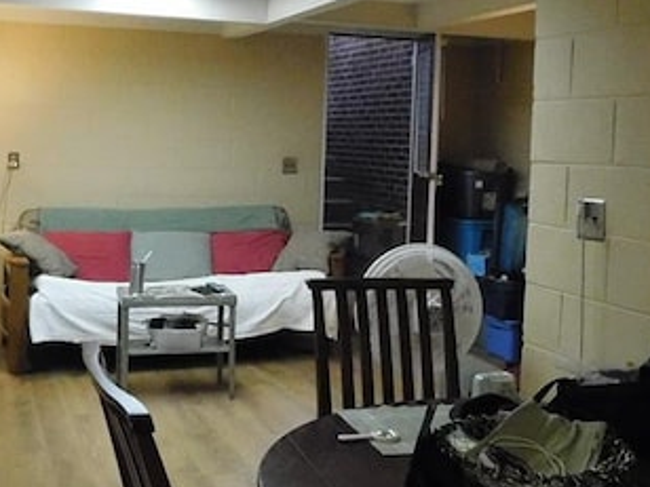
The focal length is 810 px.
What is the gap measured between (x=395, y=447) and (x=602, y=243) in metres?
1.04

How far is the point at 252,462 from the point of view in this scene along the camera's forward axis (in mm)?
3526

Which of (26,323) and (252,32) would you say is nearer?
(26,323)

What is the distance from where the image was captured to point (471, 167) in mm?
5920

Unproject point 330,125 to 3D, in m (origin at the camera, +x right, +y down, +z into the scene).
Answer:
(0.03, -0.90, 6.06)

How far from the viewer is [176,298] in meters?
4.33

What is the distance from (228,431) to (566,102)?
226 cm

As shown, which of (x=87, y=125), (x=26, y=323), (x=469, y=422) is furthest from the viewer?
(x=87, y=125)

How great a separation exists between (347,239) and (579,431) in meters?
3.83

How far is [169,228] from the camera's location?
17.9 feet

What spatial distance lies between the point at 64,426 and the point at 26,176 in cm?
213

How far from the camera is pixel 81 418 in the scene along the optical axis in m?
3.96

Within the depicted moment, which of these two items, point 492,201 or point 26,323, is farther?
point 492,201

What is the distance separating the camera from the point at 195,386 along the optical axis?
4597 mm

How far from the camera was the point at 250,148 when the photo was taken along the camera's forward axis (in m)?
5.85

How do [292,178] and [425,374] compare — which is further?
[292,178]

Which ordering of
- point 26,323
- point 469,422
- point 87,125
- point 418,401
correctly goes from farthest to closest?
point 87,125 > point 26,323 > point 418,401 > point 469,422

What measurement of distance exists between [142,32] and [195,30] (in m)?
0.37

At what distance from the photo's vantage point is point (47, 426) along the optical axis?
12.6 ft

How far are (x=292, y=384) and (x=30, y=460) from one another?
1.66 m

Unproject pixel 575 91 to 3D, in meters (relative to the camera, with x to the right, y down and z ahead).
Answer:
(0.75, -0.46, 2.47)

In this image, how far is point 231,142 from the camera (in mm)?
5796

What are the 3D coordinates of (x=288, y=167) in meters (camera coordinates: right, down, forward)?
(-0.28, -0.57, 5.98)
